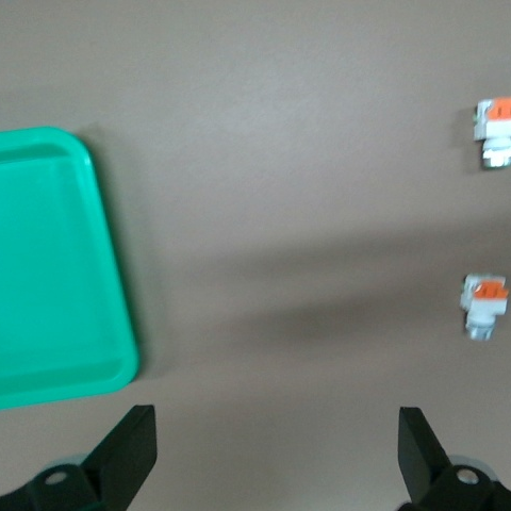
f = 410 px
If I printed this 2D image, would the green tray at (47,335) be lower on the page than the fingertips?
no
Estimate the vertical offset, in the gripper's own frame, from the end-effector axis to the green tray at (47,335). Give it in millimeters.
42 mm down
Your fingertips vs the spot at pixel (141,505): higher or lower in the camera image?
higher
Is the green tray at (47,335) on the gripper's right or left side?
left
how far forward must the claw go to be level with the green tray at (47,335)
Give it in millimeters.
268 mm
